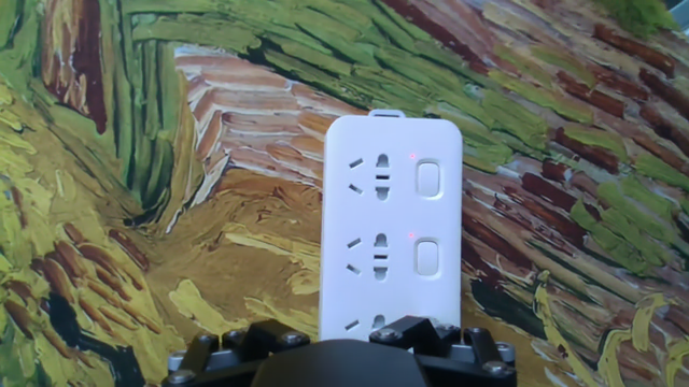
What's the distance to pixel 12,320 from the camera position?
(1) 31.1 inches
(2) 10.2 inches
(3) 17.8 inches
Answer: (2) 10.2 inches
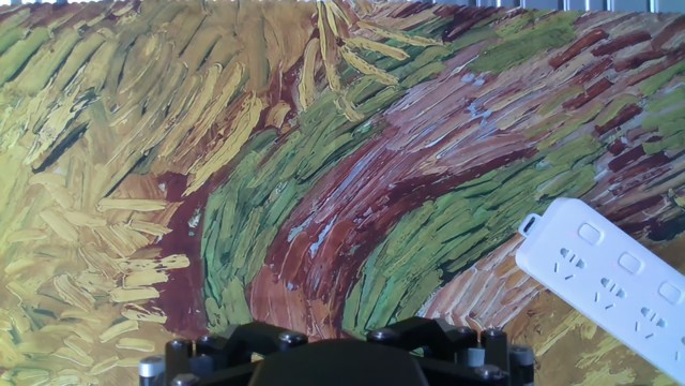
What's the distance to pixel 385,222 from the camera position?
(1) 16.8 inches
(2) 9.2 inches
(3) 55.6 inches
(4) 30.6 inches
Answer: (1) 16.8 inches
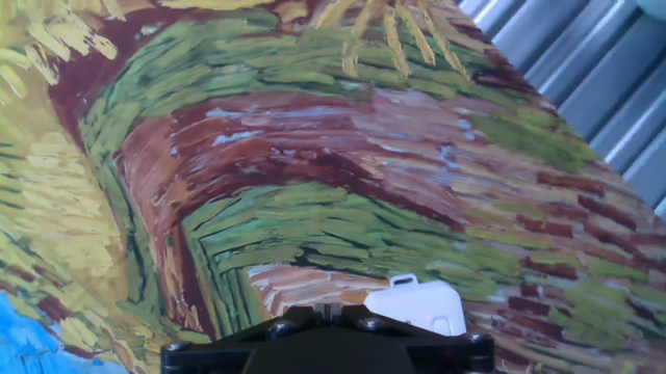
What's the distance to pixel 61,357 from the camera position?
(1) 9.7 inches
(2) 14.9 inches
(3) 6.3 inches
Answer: (2) 14.9 inches
